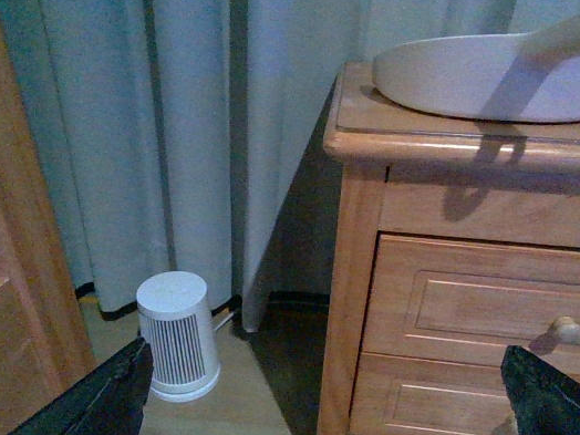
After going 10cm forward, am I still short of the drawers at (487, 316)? Yes
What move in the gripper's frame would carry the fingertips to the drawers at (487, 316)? Go 18.2cm to the right, 18.2cm down and 26.1cm forward.
